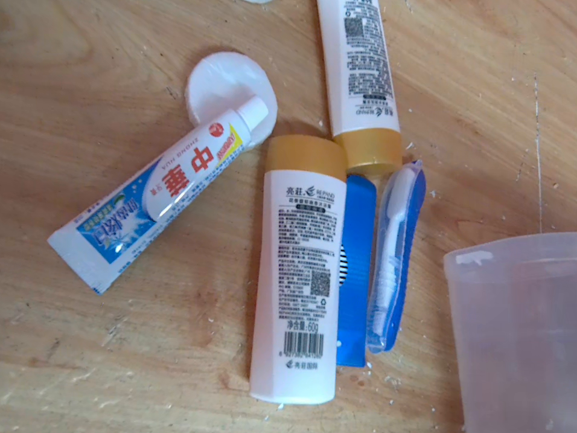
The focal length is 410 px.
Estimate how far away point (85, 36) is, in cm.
18.1
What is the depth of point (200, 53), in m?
0.205
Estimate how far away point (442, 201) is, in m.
0.264
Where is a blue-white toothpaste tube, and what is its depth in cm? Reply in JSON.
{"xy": [111, 232], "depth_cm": 16.6}
